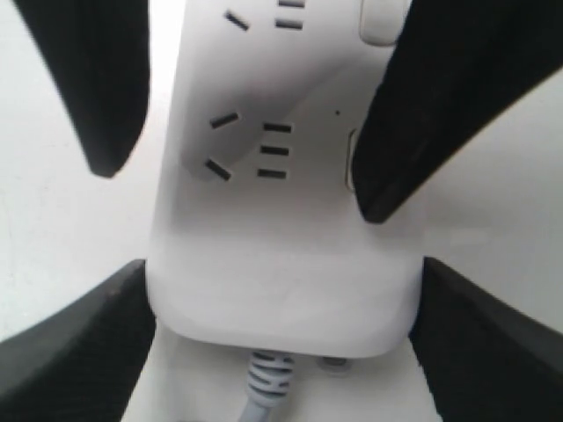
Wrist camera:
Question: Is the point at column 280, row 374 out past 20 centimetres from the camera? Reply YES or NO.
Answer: NO

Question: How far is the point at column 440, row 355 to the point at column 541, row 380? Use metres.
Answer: 0.025 metres

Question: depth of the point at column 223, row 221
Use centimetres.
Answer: 10.8 centimetres

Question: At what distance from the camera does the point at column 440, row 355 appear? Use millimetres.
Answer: 85 millimetres

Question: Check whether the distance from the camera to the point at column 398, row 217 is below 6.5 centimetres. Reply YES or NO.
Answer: NO

